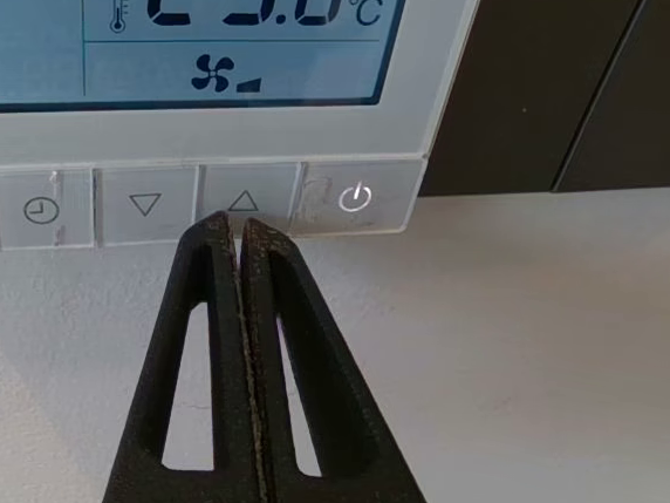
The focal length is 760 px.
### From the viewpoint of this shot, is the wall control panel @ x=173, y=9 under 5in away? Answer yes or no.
yes

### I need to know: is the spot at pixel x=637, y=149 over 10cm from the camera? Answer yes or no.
yes

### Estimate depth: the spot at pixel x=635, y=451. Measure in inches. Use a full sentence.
The camera sees the spot at pixel x=635, y=451 at a depth of 9.5in.

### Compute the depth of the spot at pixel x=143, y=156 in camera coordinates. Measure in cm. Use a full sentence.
The camera is separated from the spot at pixel x=143, y=156 by 10.9cm.

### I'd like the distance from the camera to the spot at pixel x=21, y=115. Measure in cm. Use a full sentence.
The z-distance from the camera to the spot at pixel x=21, y=115 is 9.8cm.

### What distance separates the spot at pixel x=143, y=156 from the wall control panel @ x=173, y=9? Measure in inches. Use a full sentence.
As the crow flies, the spot at pixel x=143, y=156 to the wall control panel @ x=173, y=9 is 0.9in.

